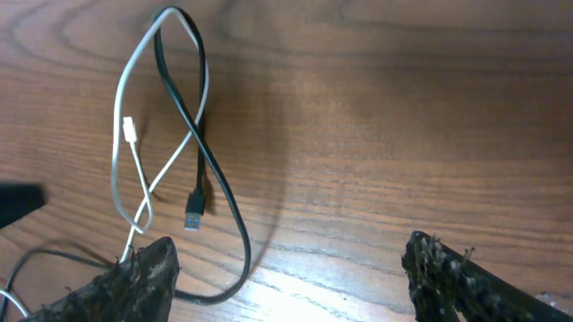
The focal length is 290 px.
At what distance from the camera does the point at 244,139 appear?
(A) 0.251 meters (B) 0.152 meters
(A)
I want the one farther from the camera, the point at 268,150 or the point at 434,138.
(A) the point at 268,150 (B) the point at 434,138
(A)
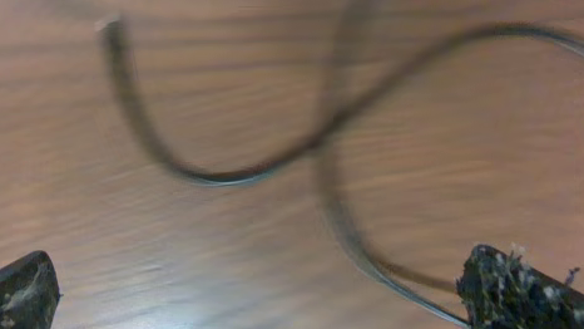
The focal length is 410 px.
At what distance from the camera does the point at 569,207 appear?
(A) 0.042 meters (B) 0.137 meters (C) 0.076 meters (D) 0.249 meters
(D)
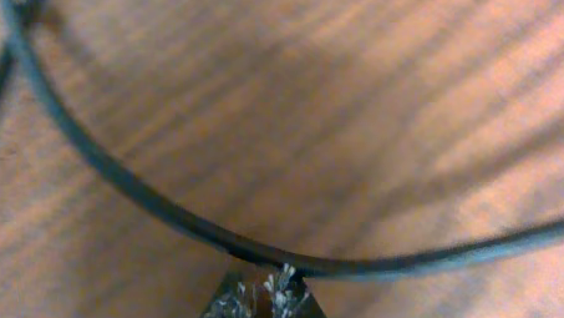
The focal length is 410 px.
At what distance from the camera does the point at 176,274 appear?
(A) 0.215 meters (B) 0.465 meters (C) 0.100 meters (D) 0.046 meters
(C)
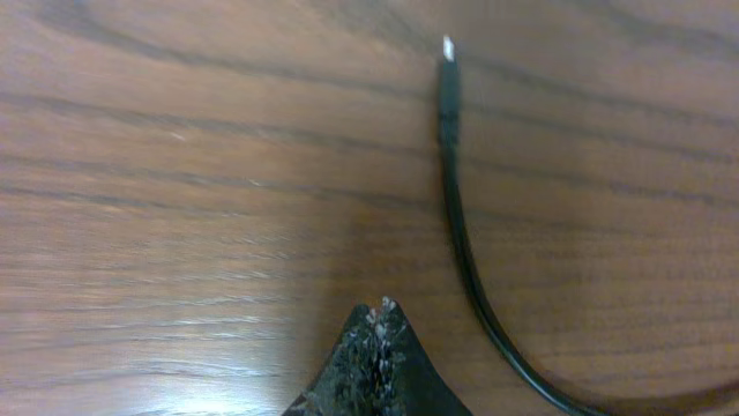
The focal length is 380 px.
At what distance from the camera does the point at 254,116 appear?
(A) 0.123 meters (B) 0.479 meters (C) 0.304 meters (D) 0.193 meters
(A)
